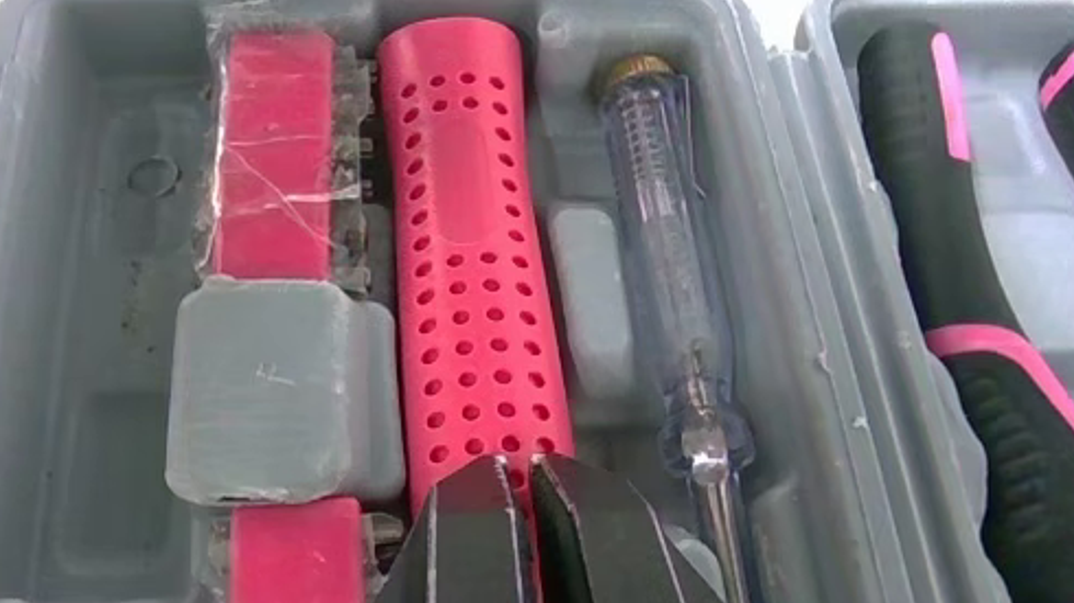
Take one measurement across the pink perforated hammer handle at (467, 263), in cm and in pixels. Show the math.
Real size ~ 2.0 cm
Opposite edges: (397, 268), (539, 258)
Size in the image = sqrt((539 - 397)**2 + (268 - 258)**2) = 142 px
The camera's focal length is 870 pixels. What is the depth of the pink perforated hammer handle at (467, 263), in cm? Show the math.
Distance = focal length * real size / size in the image = 870 * 2.0 / 142 = 12.3 cm
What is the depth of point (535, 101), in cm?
13.6
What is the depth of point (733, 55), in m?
0.129
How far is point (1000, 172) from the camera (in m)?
0.133
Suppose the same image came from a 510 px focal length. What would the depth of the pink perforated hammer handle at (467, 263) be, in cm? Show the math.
Distance = focal length * real size / size in the image = 510 * 2.0 / 142 = 7.2 cm
